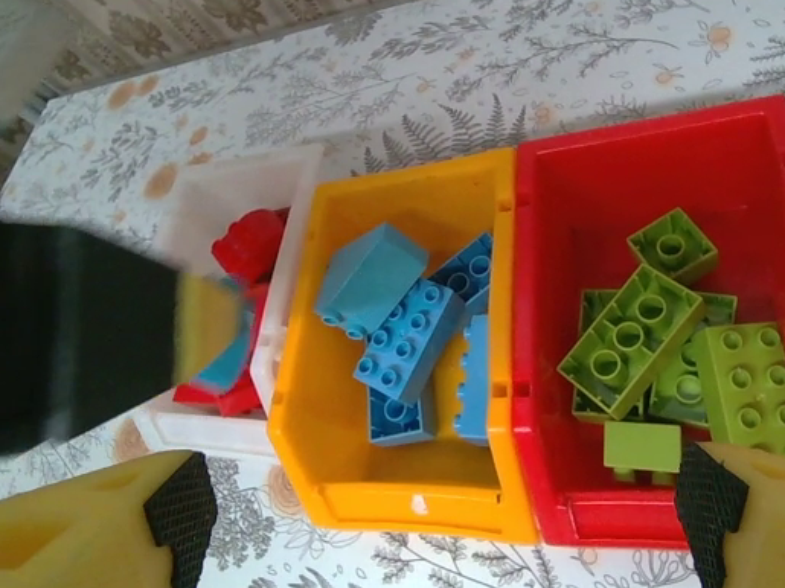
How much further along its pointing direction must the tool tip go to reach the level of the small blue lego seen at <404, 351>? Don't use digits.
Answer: nineteen centimetres
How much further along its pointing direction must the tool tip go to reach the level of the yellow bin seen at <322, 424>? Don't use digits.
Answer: seventeen centimetres
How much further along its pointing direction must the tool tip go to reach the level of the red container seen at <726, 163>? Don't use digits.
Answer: nineteen centimetres
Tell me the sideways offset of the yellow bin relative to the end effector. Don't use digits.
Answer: left: six centimetres
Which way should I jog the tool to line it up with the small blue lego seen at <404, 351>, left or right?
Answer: left
